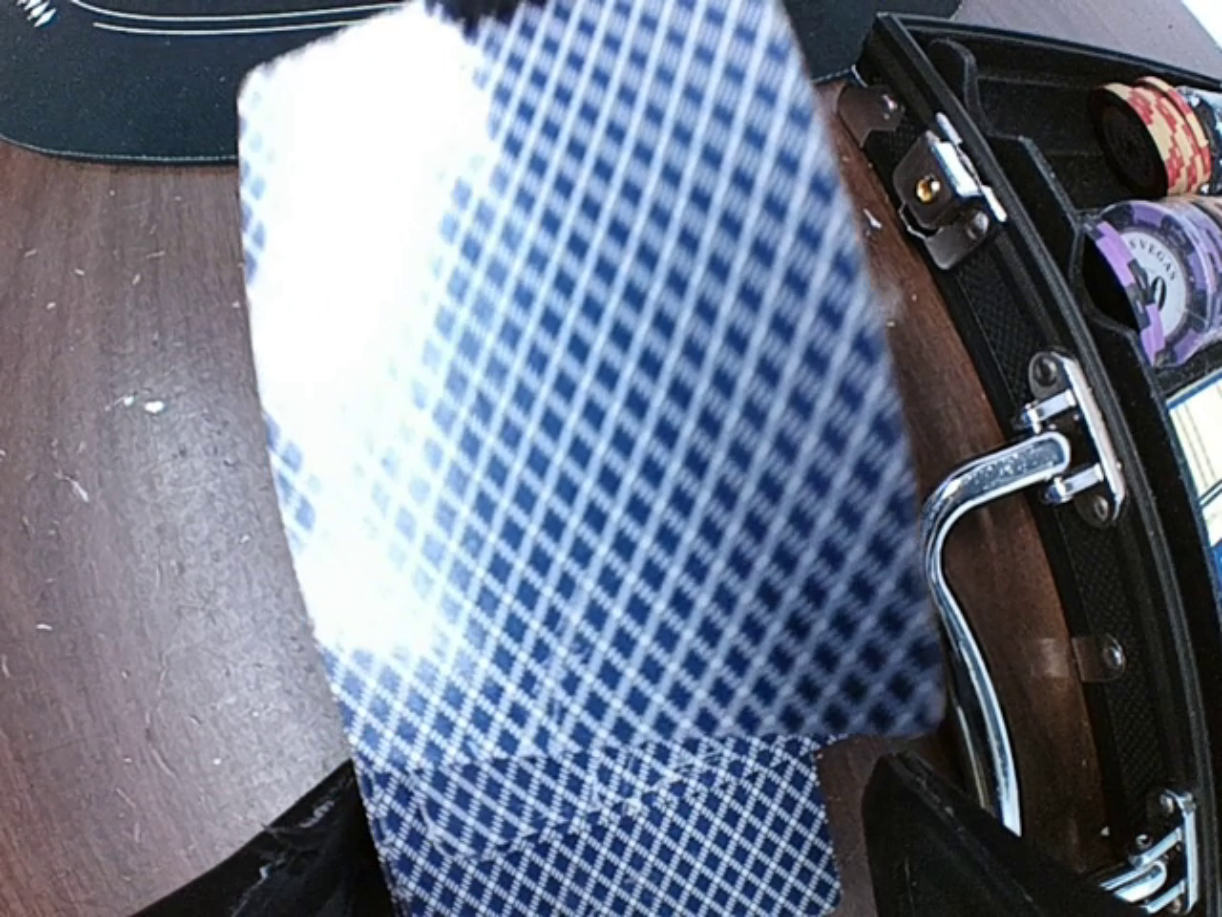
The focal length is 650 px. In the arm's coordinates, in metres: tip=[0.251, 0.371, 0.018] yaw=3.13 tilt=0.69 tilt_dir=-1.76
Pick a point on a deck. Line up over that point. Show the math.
Deck: pixel (631, 851)
Where the gripper would land: (630, 801)
Offset right in the image ≈ -0.003 m
Offset up in the image ≈ -0.001 m
Image right, in the arm's axes = (cos(yaw), sin(yaw)) = (cos(3.13), sin(3.13)) = (-1.000, 0.012)
Image up, in the arm's axes = (-sin(yaw), cos(yaw)) = (-0.012, -1.000)
Move = offset right × image right + offset up × image up = -0.003 × (-1.000, 0.012) + (-0.001) × (-0.012, -1.000) = (0.003, 0.001) m
Goal = tip + move = (0.251, 0.371) + (0.003, 0.001) = (0.254, 0.372) m
Length of the move = √(0.003² + 0.001²) = 0.003 m
Lined up to begin with (within 0.02 m)? 0.003 < 0.02, so yes
